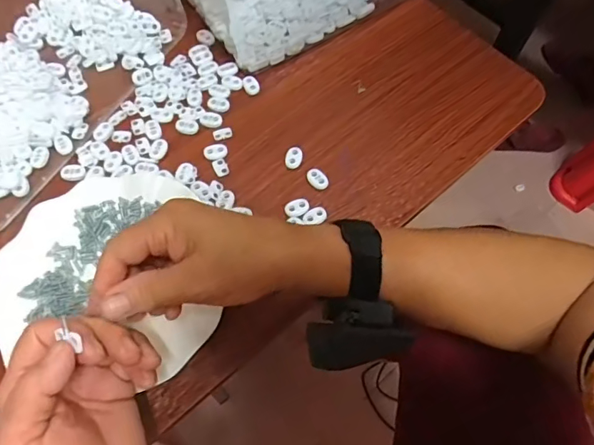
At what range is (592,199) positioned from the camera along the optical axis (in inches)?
38.78

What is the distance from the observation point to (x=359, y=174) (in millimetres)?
433

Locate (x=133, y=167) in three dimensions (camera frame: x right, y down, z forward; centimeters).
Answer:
(-15.4, -5.1, 43.0)

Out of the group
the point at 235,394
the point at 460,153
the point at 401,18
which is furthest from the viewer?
the point at 235,394

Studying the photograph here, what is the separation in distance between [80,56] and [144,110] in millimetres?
100

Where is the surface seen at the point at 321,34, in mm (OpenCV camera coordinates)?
(27, -203, 494)

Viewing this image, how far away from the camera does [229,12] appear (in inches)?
18.23

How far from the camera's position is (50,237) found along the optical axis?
39.2 centimetres

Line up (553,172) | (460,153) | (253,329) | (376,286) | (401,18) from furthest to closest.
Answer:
(553,172) > (401,18) > (460,153) > (253,329) > (376,286)

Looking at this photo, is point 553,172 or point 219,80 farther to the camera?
point 553,172

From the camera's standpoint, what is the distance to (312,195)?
42.3 centimetres

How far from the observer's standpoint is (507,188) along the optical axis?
1023mm

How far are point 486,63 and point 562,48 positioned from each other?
81.4 centimetres

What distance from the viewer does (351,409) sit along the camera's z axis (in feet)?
2.85

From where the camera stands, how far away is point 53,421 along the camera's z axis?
0.23 m

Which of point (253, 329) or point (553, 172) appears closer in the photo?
point (253, 329)

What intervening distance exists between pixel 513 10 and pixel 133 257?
534 millimetres

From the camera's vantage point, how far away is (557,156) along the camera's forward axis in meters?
1.01

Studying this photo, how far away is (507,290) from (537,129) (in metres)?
0.85

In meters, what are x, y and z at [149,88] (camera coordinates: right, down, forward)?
(-0.150, -0.137, 0.467)

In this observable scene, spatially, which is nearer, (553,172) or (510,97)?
(510,97)

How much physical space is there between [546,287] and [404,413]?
22.9 cm

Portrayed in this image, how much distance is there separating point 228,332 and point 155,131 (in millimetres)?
214
